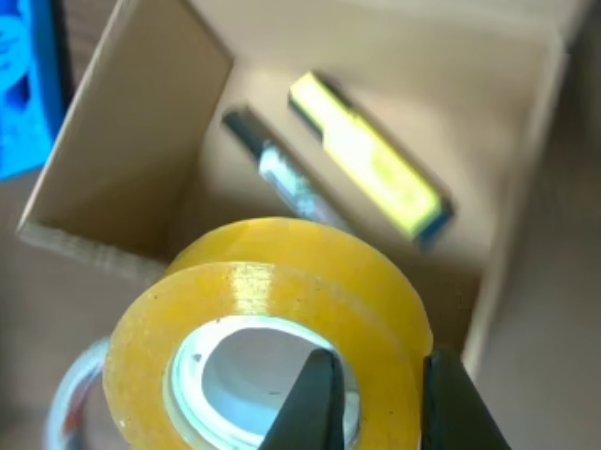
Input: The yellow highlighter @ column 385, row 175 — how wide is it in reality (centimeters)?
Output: 2.6
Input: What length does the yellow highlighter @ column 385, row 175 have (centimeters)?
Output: 11.7
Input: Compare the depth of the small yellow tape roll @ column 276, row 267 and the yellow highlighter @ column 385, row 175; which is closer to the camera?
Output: small yellow tape roll
